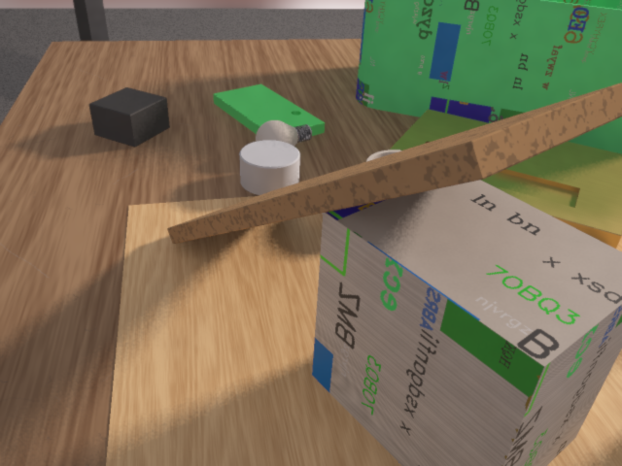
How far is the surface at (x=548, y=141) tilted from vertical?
34 degrees
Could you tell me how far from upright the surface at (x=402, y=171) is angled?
0 degrees
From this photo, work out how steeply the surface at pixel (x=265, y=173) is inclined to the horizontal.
89 degrees
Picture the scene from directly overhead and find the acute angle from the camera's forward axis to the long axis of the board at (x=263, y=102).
37 degrees
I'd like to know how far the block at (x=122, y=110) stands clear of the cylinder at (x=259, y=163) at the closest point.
10.3 cm
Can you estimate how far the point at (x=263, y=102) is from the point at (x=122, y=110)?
13.6 cm
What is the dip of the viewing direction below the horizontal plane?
35 degrees
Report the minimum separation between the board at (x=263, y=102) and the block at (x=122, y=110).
6.1 cm
